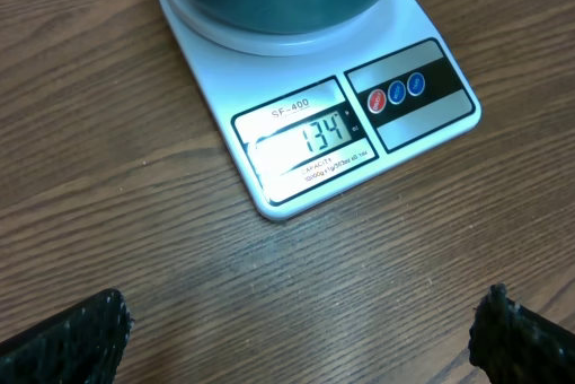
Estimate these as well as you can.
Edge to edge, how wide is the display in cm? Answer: 2.0
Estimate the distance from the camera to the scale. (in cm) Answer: 21.4
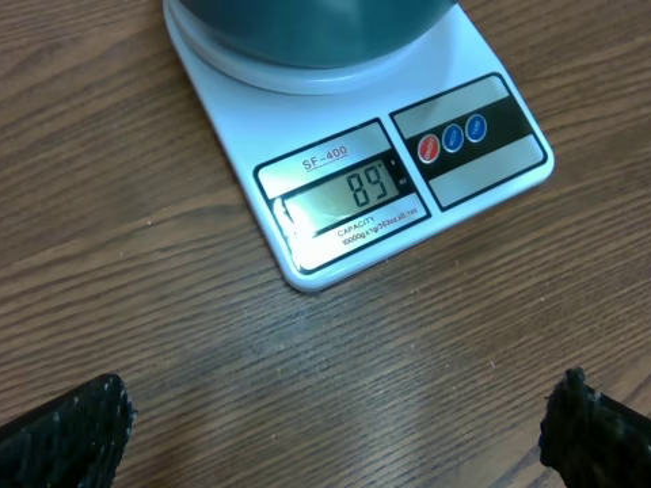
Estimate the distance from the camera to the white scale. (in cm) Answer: 21.2
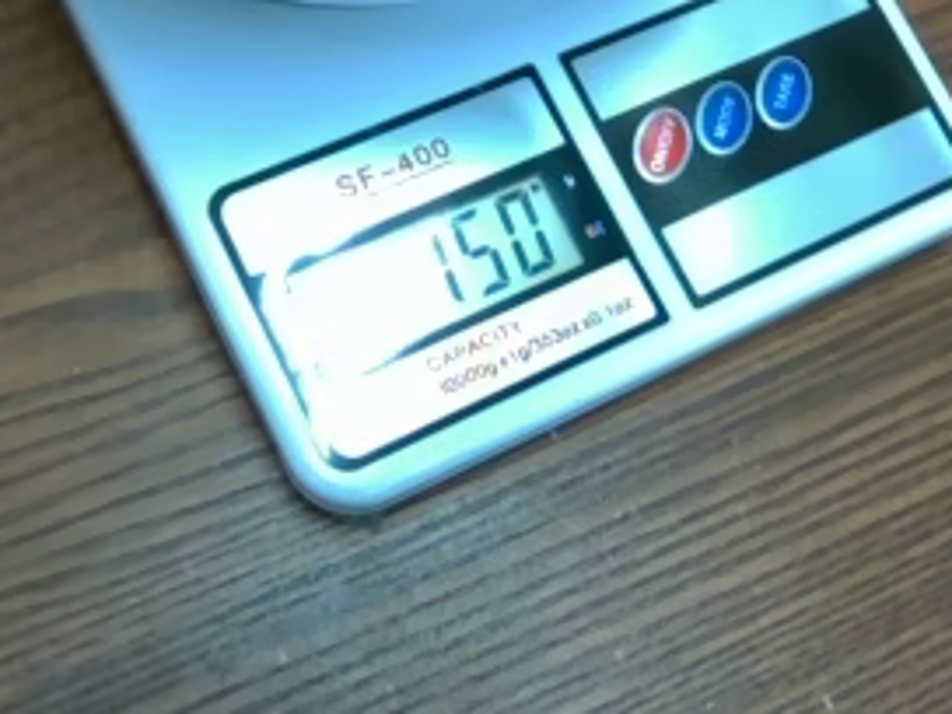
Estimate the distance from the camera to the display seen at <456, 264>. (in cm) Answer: 20.7
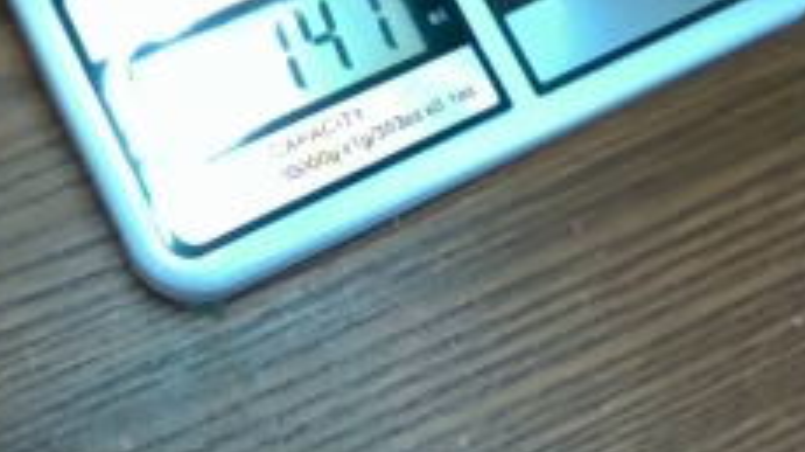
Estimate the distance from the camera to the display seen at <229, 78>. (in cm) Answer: 20.3
